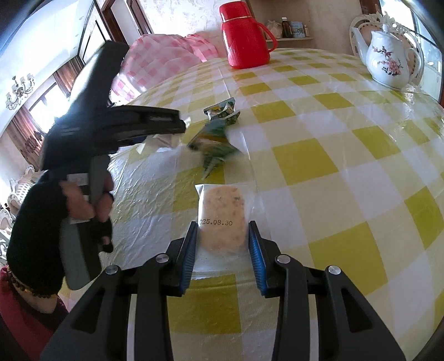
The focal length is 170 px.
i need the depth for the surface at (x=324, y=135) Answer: about 0.169 m
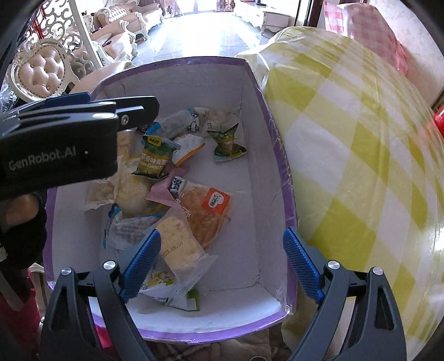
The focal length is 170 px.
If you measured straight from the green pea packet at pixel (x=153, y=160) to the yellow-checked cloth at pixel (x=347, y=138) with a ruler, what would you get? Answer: about 0.223 m
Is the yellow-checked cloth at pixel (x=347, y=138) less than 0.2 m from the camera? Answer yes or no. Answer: yes
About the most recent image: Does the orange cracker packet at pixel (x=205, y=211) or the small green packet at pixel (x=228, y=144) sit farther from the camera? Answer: the small green packet
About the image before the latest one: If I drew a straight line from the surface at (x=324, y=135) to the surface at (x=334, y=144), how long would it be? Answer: about 0.018 m
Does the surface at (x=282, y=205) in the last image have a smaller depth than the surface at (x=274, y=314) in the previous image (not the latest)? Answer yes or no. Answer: no
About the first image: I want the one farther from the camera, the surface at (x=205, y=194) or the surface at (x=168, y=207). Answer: the surface at (x=168, y=207)
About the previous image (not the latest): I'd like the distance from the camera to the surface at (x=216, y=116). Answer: about 0.223 m
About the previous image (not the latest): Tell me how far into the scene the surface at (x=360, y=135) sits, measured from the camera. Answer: about 0.154 m
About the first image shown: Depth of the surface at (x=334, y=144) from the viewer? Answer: about 0.157 m
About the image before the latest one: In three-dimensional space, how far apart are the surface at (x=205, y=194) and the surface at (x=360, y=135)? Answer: about 0.197 m
